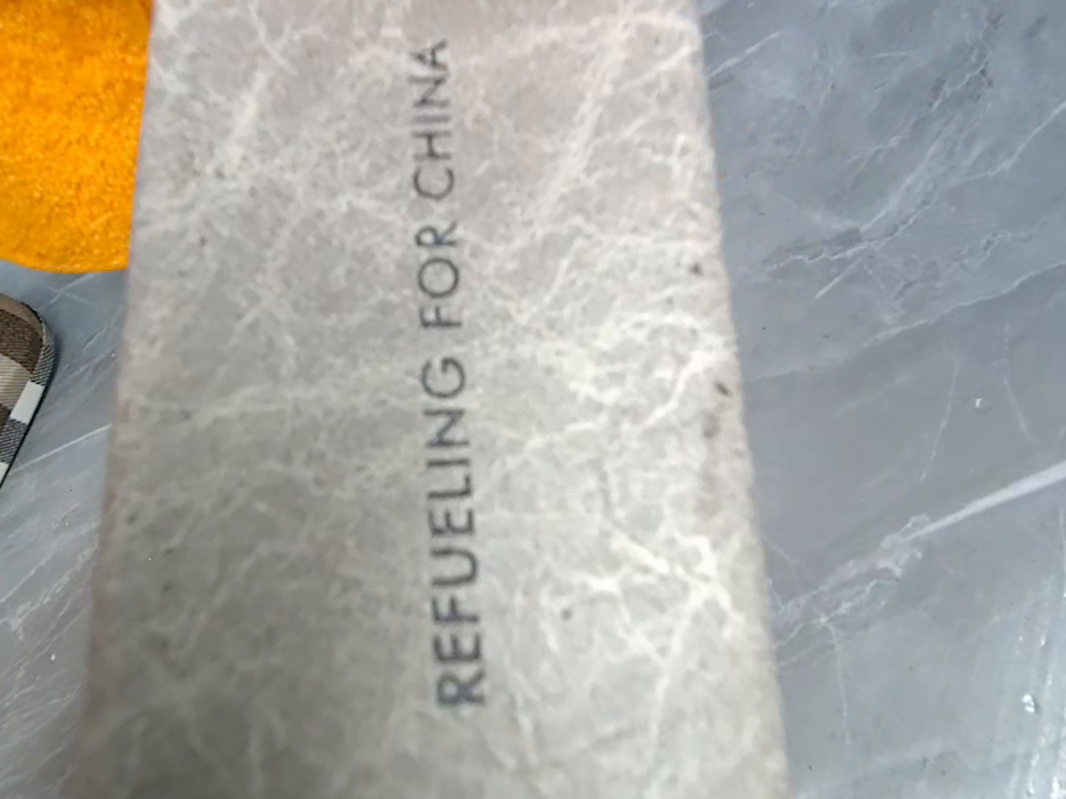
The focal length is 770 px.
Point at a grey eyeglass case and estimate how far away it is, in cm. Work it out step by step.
Position in the image: (416, 408)
Endpoints: (118, 408), (741, 408)
Size in the image = 741 - 118 = 623 px
Real size ≈ 6.1 cm
Distance = focal length * real size / size in the image = 770 * 6.1 / 623 = 7.5 cm
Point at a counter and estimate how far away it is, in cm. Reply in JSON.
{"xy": [1031, 291], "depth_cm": 24.0}
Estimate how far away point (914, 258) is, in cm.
25.4
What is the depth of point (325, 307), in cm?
7.8
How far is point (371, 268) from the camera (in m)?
0.08
